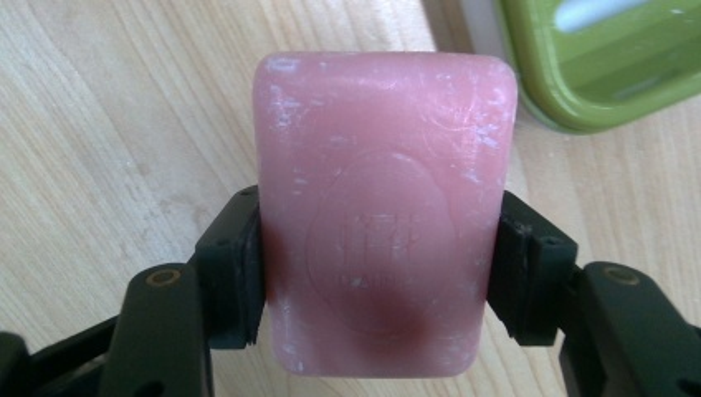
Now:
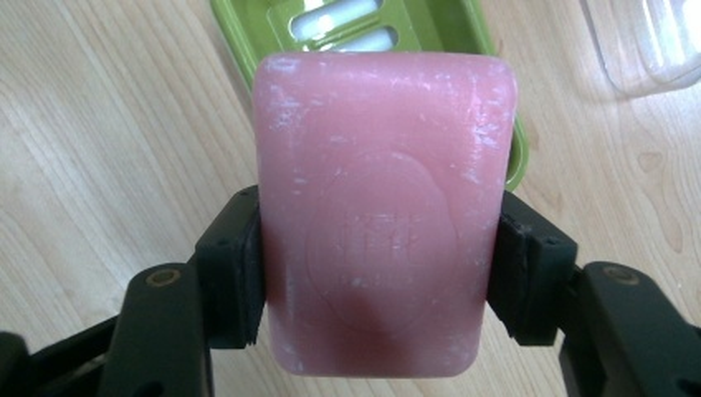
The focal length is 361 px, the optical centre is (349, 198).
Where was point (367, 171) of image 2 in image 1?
moved
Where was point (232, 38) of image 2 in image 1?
out of view
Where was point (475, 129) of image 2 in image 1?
moved
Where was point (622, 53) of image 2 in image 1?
out of view
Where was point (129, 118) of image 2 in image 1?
out of view
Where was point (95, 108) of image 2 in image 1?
out of view
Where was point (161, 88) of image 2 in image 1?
out of view
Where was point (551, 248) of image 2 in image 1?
on the gripper
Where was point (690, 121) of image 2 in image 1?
out of view
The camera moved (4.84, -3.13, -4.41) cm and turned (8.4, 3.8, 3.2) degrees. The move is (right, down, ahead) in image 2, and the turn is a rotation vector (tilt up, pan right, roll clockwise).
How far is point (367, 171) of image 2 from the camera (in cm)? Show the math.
Match in image 1: it moved, so can't triangulate
Depth ~ 5.8 cm
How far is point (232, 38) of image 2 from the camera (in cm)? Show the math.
Match in image 1: out of view, so can't triangulate
Depth ~ 12.3 cm
